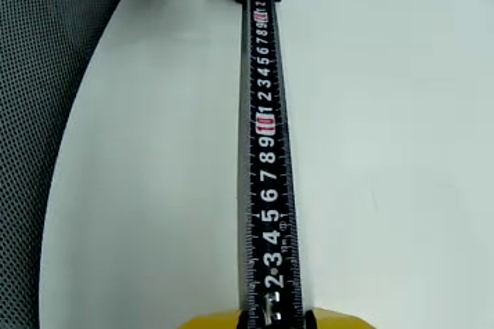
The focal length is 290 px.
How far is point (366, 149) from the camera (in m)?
0.157
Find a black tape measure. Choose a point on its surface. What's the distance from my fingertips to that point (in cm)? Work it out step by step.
Where the fingertips would meet: at (275, 307), depth: about 12.5 cm
Black tape measure: at (273, 289), depth: about 11.8 cm
Forward = object depth - fingertip depth = 11.8 - 12.5 = -0.7 cm
Right of the fingertips: about -0.1 cm
Down from the fingertips: about -1.2 cm
Straight-line distance = sqrt(forward^2 + right^2 + down^2) = sqrt((-0.7)^2 + (-0.1)^2 + (-1.2)^2) = 1.4 cm
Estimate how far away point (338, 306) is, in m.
0.125
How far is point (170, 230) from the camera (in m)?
0.141
